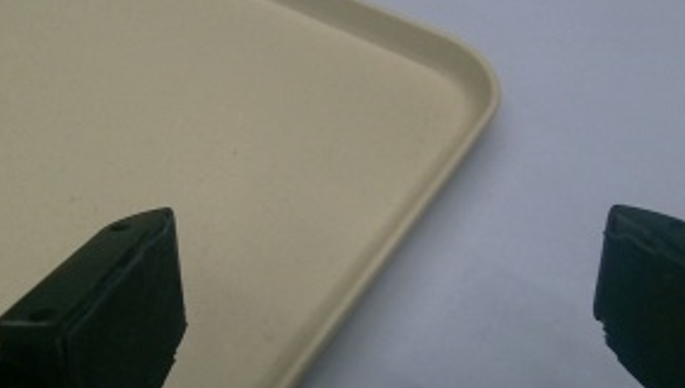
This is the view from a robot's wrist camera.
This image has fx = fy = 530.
**Which of the point at x=268, y=312 or the point at x=674, y=326 is the shorter distance from the camera? Answer in a sentence.**
I'd say the point at x=674, y=326.

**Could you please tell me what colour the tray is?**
The tray is beige.

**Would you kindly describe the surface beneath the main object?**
It is a plain, smooth-looking surface in a pale bluish-grey or white shade.

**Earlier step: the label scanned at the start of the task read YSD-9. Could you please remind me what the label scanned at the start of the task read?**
It read YSD-9.

**Seen from the camera, which is farther off, the point at x=512, y=46 or the tray near x=73, y=92? Tell me briefly.**
The point at x=512, y=46, I'd say.

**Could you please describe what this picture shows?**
The picture shows a close view of the rounded corner of an empty beige tray on a pale surface, with two dark gripper fingers at the lower left and right edges.

